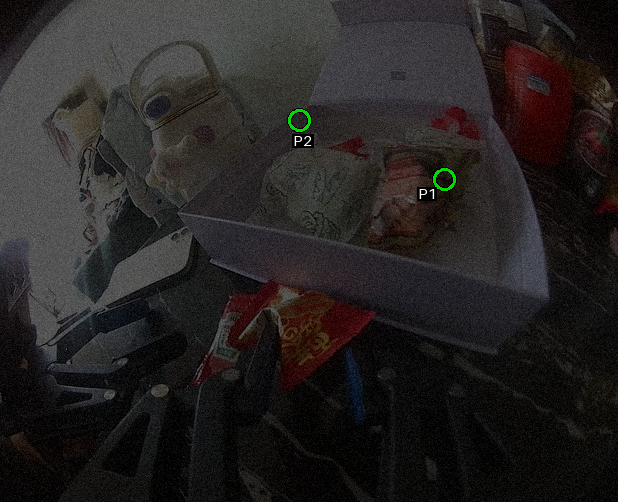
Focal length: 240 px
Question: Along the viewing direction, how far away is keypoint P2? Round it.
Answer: Its depth is about 10in.

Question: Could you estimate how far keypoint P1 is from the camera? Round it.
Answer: Somewhere near 4in.

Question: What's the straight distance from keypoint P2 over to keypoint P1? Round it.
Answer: Just about 8in.

